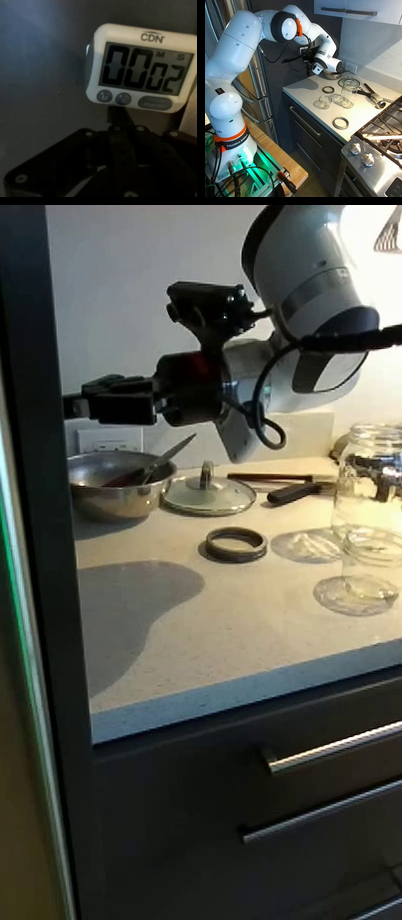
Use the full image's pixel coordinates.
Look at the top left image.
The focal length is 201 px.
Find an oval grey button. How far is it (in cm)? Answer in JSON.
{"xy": [154, 103], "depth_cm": 15.9}
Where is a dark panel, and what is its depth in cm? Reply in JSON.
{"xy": [26, 90], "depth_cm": 19.0}
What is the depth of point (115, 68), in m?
0.150
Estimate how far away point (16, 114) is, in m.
0.202
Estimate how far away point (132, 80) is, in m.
0.153
